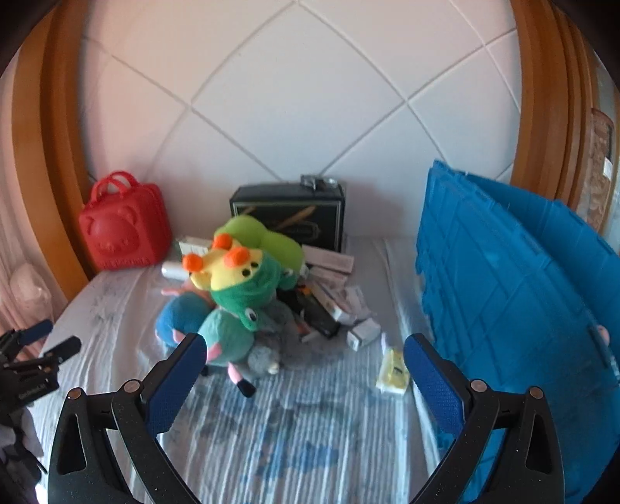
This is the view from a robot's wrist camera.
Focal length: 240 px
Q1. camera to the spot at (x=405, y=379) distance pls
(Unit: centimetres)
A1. It's about 33.9 cm away.

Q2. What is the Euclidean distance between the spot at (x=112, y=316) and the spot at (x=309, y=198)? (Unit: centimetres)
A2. My estimate is 58.9 cm.

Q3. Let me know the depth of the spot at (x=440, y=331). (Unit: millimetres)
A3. Roughly 305 mm from the viewpoint.

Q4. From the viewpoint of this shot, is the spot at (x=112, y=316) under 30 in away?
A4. yes

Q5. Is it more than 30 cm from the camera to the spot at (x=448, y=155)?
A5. yes

